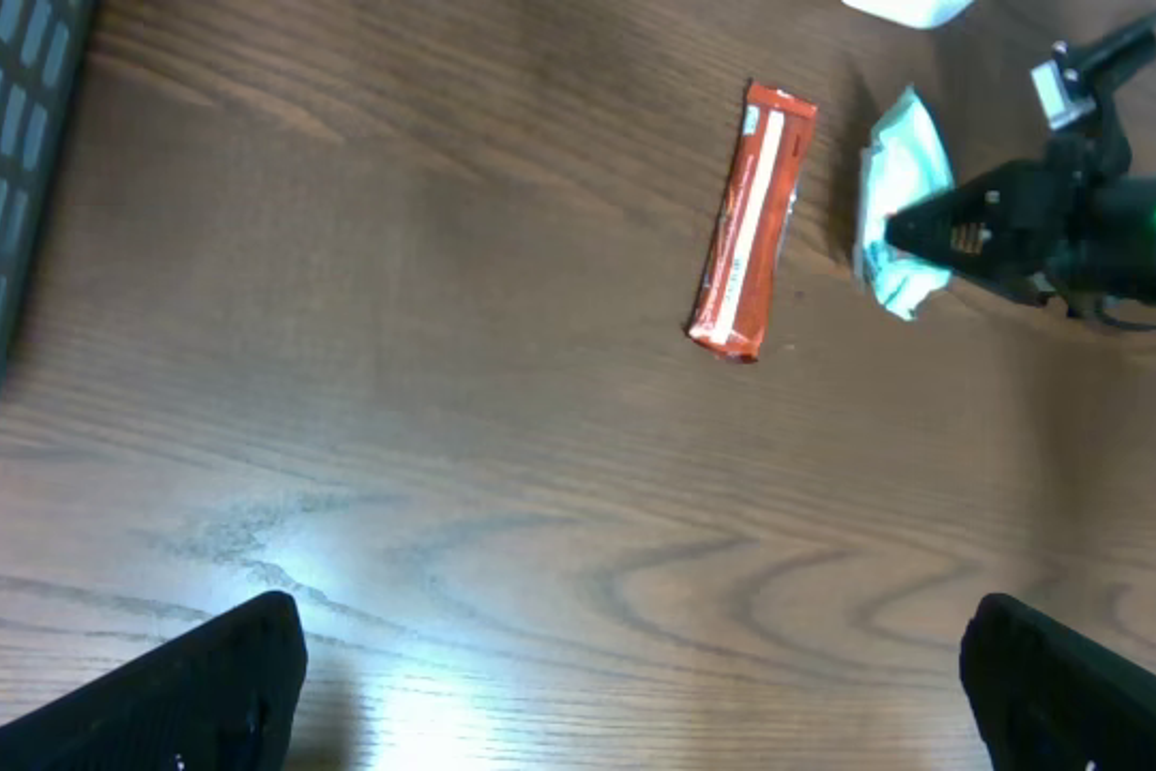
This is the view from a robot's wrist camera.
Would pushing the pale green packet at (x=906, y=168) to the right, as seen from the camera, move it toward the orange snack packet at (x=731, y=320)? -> no
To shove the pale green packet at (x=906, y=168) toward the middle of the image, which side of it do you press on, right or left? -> right
